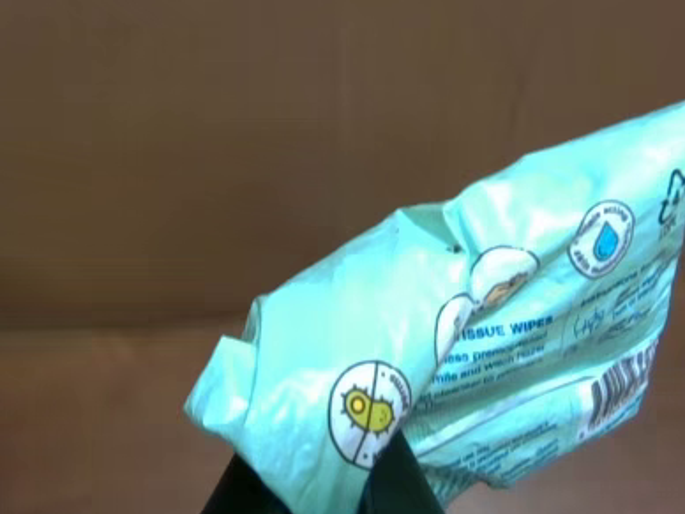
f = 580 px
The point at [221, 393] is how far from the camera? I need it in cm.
7.4 cm.
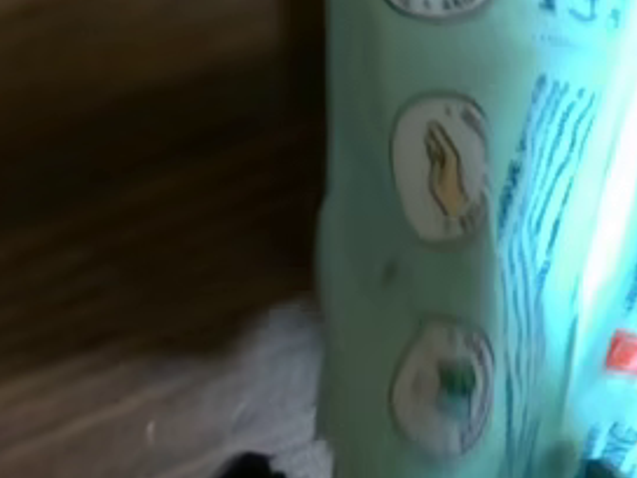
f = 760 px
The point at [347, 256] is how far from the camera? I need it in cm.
7.7 cm.
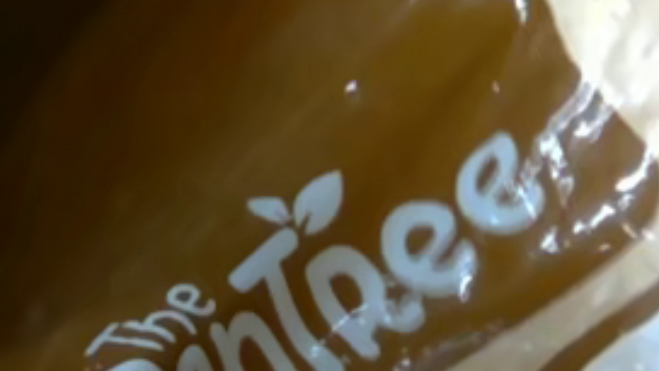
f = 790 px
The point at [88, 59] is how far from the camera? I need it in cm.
7.4 cm.
